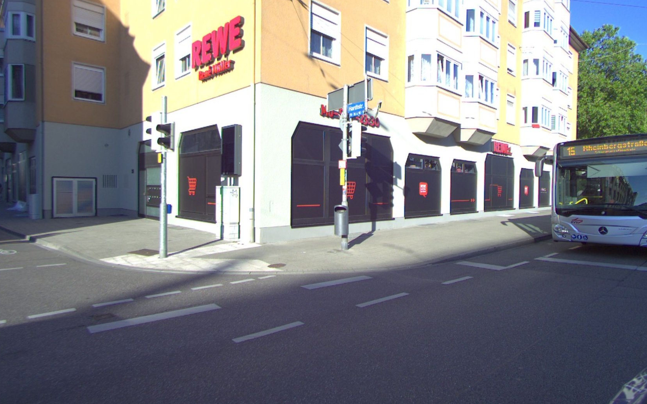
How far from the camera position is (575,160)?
10.1 meters

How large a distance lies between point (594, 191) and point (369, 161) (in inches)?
278

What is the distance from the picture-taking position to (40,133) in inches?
660

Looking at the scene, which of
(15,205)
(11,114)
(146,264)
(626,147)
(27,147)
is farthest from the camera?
(15,205)

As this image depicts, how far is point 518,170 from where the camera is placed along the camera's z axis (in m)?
22.8

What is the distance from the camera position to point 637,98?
3750cm

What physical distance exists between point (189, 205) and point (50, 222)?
20.3 feet

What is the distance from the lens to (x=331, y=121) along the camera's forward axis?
1186 cm

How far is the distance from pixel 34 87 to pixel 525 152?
26.7 metres

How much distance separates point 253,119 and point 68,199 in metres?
12.2

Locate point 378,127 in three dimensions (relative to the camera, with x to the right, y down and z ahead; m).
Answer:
(1.93, -2.51, 13.50)

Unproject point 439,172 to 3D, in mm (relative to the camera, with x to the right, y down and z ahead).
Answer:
(5032, -1248, 16669)

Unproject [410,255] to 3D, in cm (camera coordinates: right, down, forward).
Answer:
(203, 120, 898)

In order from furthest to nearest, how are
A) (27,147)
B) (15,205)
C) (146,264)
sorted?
(15,205), (27,147), (146,264)

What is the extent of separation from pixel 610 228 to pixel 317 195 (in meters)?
7.55

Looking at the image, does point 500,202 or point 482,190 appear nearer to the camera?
point 482,190

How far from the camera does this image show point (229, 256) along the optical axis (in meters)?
8.54

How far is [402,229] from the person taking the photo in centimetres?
1354

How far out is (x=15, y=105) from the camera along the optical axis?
18.0 meters

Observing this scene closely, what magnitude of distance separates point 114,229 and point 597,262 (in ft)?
44.6

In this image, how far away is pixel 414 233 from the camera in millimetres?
12422

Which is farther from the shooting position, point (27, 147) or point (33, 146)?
point (27, 147)
